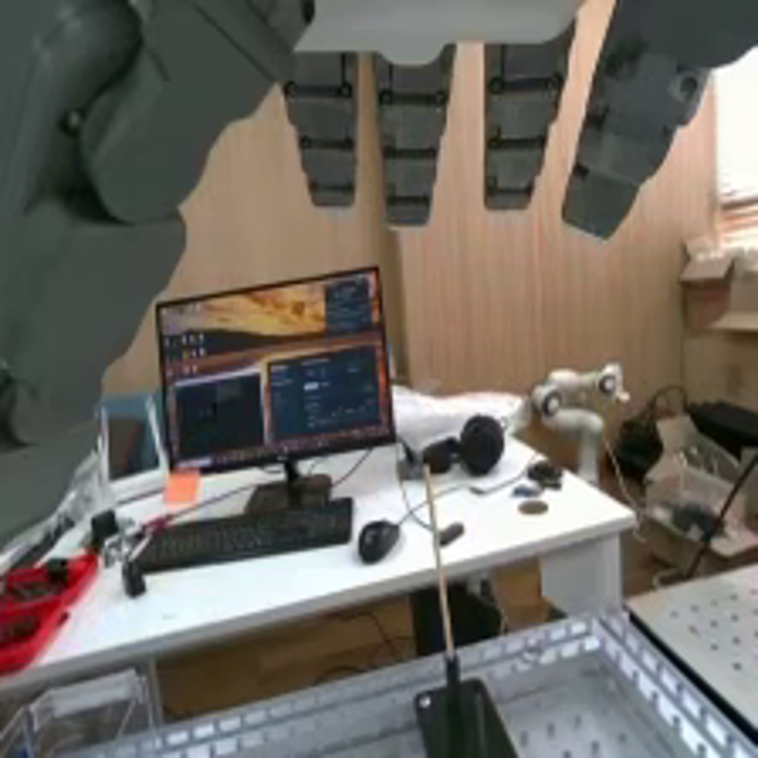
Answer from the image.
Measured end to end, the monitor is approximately 52.8 centimetres.
